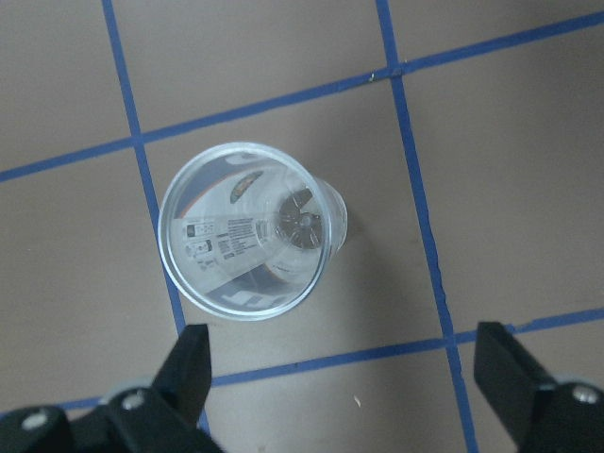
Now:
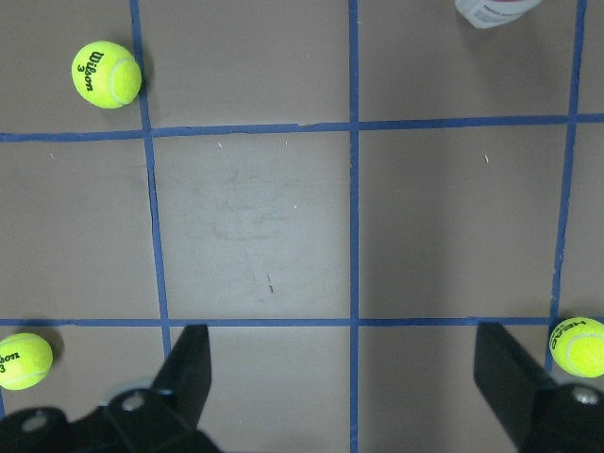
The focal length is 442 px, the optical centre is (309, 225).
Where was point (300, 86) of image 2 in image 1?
[124, 351]
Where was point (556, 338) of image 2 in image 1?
out of view
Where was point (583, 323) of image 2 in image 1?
out of view
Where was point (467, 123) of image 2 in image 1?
[322, 364]
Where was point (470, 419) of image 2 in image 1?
out of view
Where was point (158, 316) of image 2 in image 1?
out of view
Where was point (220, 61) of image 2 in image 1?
[36, 338]
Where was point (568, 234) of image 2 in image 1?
out of view
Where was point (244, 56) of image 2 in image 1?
[60, 328]
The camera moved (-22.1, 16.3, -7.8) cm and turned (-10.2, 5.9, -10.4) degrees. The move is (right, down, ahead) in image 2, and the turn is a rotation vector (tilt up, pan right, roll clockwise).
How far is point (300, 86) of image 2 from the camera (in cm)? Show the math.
Same point in image 1: (124, 351)
Lens distortion: small
With the camera's turn undone = (124, 351) rotated by (10.2, -5.9, 10.4) degrees = (61, 234)
Parallax in x = 61 - 300 = -239 px
Pixels from centre = 61 - 309 = -248 px
Depth = (focal length · move right - pixels from centre · move ahead) / parallax = (442 · (-22.1) - (-248) · (-7.8)) / (-239) = (-9768.2 - 1934.4) / (-239) = -11702.6 / (-239) = 49.0 cm
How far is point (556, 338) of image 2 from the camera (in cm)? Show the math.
Same point in image 1: out of view, so can't triangulate
Depth by eye ≈ 50.3 cm
